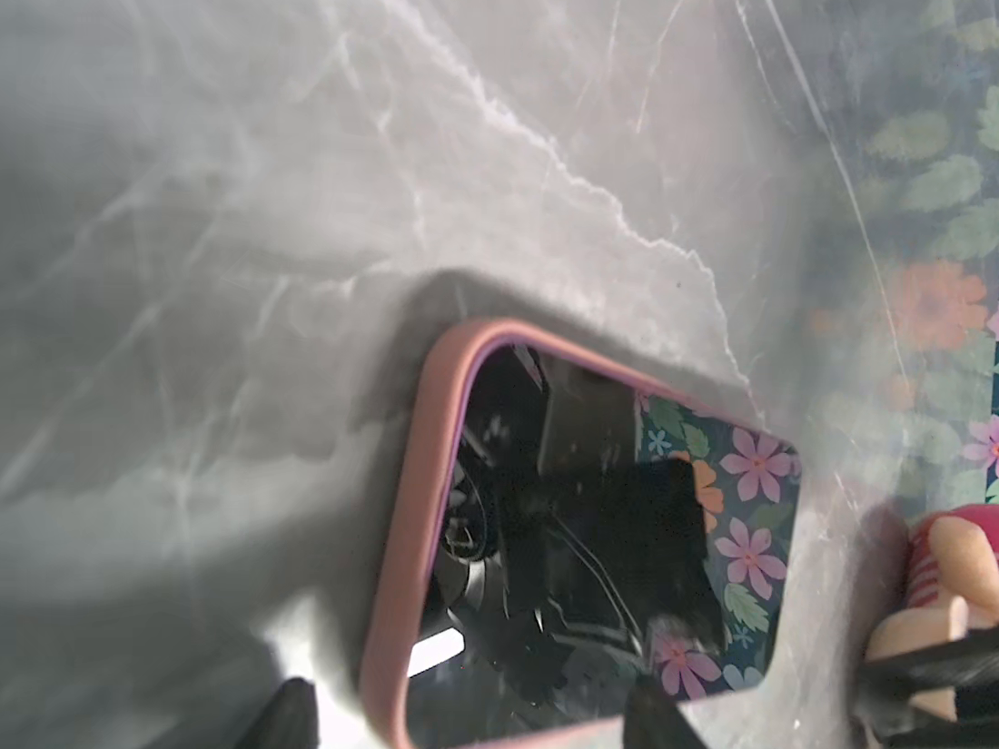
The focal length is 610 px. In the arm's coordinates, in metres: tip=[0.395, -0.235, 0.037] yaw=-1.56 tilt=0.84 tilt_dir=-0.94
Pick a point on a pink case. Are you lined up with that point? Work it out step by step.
Pink case: pixel (393, 568)
Going straight down, the gripper lands at: (413, 679)
Offset right in the picture: about 0.000 m
Offset up in the picture: about 0.017 m
Picture right, in the arm's axes = (cos(yaw), sin(yaw)) = (cos(-1.56), sin(-1.56)) = (0.011, -1.000)
Picture up, in the arm's axes = (-sin(yaw), cos(yaw)) = (1.000, 0.011)
Move = offset right * picture right + offset up * picture up = 0.000 * (0.011, -1.000) + 0.017 * (1.000, 0.011) = (0.017, 0.000) m
New position = tip + move = (0.395, -0.235) + (0.017, 0.000) = (0.412, -0.235) m
Distance to move = sqrt(0.017^2 + 0.000^2) = 0.017 m
Lined up (within 0.02 m)? 0.017 < 0.02, so yes
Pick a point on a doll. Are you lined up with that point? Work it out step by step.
Doll: pixel (979, 559)
Going straight down, the gripper lands at: (413, 679)
Offset right in the picture: about 0.340 m
Offset up in the picture: about -0.049 m (measured in the arm's xy plane; from this camera angle, the point appears above the landing spot)
Picture right, in the arm's axes = (cos(yaw), sin(yaw)) = (cos(-1.56), sin(-1.56)) = (0.011, -1.000)
Picture up, in the arm's axes = (-sin(yaw), cos(yaw)) = (1.000, 0.011)
Move = offset right * picture right + offset up * picture up = 0.340 * (0.011, -1.000) + (-0.049) * (1.000, 0.011) = (-0.045, -0.341) m
New position = tip + move = (0.395, -0.235) + (-0.045, -0.341) = (0.350, -0.576) m
Distance to move = sqrt((-0.045)^2 + (-0.341)^2) = 0.344 m
Lined up (within 0.02 m)? 0.344 >= 0.02, so no
